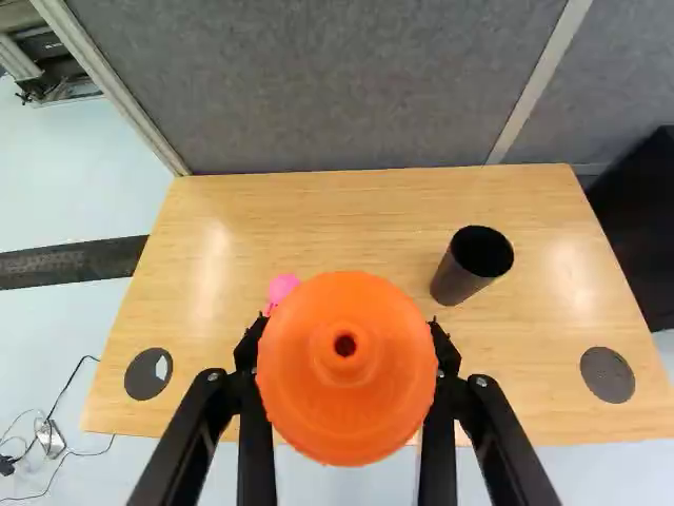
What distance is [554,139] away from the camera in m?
0.62

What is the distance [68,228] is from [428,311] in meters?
2.20

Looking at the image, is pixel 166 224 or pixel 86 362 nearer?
pixel 166 224

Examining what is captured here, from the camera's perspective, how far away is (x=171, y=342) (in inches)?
19.60

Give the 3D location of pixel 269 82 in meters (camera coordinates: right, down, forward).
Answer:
(-0.155, -0.364, 0.506)

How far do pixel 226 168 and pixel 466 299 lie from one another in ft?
2.25

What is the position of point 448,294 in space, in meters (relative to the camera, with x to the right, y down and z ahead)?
(0.182, 0.057, 0.445)

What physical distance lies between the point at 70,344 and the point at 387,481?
1.62 meters

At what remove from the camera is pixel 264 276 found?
1.804 ft

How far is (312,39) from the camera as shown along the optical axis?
443mm

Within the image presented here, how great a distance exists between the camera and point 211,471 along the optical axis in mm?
959

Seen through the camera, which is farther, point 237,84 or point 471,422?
point 237,84

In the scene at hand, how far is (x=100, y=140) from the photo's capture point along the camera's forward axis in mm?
1907

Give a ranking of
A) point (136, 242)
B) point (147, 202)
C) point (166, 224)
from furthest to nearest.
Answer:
point (147, 202) > point (136, 242) > point (166, 224)

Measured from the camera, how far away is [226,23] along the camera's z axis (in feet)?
1.38

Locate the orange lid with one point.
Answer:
[349,423]

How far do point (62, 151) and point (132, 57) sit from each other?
2.35 m

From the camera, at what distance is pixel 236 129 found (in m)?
0.60
